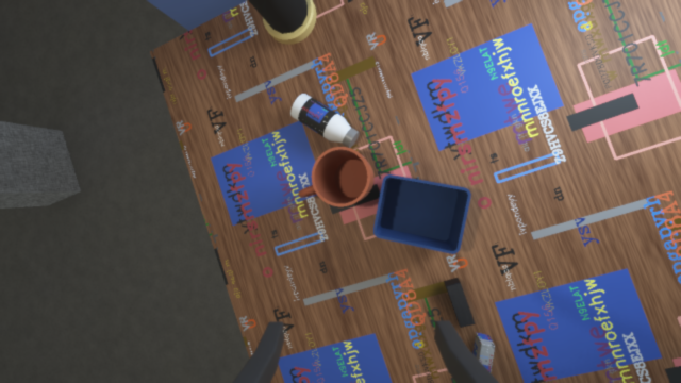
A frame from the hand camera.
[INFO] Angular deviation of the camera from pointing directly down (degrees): 12°
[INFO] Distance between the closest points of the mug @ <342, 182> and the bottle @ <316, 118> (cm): 1.1 centimeters
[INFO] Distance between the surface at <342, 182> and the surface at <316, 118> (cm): 11.2 centimeters
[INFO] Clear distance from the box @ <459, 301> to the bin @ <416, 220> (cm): 5.6 centimeters
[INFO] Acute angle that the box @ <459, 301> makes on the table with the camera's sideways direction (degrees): 71°
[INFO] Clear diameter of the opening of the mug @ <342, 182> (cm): 7.2 centimeters
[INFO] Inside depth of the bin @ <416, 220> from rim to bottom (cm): 7.8 centimeters
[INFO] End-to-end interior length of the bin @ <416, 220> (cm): 10.8 centimeters
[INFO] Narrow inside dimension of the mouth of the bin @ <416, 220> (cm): 8.1 centimeters
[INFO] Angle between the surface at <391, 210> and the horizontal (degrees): 0°
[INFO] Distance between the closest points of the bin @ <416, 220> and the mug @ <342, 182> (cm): 1.4 centimeters
